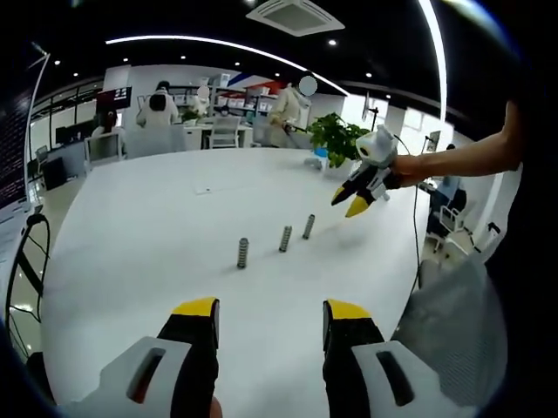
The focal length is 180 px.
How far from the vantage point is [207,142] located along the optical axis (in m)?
2.846

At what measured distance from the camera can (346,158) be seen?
2.692 ft

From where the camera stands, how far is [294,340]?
0.657 feet

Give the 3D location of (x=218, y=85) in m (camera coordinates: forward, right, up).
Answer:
(4.262, -1.655, 3.878)

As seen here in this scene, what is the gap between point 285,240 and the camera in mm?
341

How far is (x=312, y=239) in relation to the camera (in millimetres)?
407

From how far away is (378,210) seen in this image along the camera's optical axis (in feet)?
2.128

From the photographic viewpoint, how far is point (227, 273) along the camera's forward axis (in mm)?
284

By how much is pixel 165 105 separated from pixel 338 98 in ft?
17.968

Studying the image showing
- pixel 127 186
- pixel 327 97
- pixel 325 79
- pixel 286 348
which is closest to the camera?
pixel 286 348

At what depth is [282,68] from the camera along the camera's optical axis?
449.3 centimetres

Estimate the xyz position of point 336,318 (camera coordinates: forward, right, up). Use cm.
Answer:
(8.1, 3.2, -5.3)

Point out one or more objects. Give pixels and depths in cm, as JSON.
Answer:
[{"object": "green leafy plant", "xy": [336, 140], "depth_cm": 77.6}]

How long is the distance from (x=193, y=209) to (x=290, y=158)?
2.836 feet

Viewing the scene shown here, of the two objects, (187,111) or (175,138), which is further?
(187,111)

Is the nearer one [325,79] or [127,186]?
[127,186]

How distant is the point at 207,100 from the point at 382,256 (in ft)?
15.854

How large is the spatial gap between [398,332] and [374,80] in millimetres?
5687
